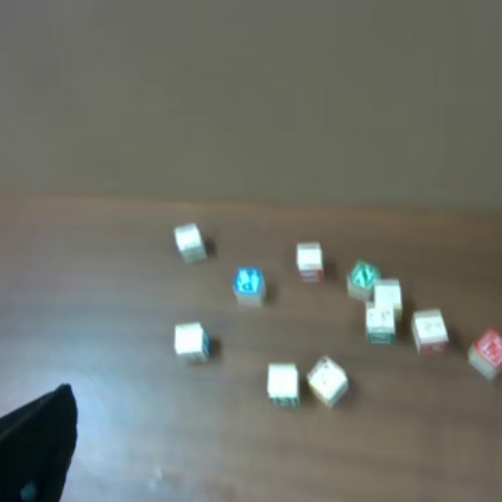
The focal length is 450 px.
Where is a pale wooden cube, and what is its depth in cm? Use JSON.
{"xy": [328, 378], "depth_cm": 46.8}
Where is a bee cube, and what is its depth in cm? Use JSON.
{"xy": [430, 326], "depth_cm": 48.8}
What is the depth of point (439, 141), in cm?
53.0
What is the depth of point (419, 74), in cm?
46.4
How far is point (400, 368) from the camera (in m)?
0.494
